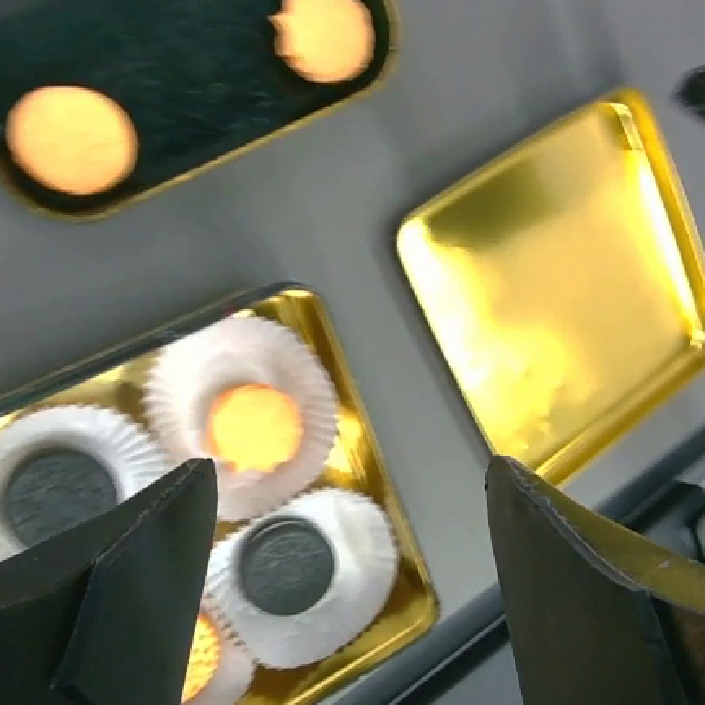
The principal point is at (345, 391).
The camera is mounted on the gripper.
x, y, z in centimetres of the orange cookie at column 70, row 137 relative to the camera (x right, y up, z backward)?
(-10.8, 10.0, -24.8)
